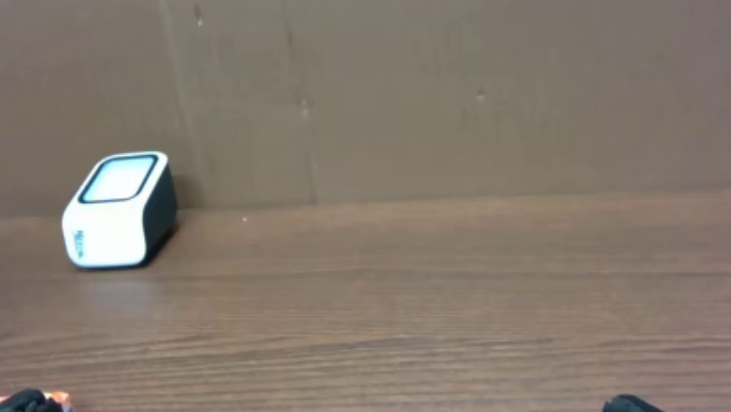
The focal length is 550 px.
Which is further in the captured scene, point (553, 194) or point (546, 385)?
point (553, 194)

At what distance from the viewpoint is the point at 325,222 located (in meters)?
0.605

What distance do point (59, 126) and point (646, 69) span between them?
0.674 metres

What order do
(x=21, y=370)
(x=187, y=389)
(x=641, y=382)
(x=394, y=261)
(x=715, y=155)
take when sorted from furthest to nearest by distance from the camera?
(x=715, y=155) → (x=394, y=261) → (x=21, y=370) → (x=187, y=389) → (x=641, y=382)

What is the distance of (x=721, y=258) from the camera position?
45.8cm

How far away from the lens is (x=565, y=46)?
1.792ft

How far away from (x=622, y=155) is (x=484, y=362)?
32.3cm

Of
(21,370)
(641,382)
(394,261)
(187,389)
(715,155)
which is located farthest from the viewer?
(715,155)

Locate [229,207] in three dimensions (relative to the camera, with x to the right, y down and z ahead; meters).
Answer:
(-0.170, 0.002, 0.673)

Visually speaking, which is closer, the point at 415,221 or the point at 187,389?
the point at 187,389

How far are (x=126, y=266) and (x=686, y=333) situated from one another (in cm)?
50.2

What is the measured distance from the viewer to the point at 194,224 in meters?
0.639

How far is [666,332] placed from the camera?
0.381m

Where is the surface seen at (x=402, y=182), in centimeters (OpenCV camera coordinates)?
(4.2, -2.7, 63.1)

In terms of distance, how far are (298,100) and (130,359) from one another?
12.83 inches

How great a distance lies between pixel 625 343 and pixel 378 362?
0.553ft

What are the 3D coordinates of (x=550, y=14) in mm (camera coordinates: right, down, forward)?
(178, -184, 537)

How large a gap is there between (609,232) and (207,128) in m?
0.448

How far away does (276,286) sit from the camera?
0.490 meters

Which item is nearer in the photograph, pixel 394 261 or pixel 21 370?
pixel 21 370

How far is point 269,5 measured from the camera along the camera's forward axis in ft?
1.877

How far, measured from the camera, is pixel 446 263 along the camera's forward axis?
1.632 feet

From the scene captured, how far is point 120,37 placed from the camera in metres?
0.612
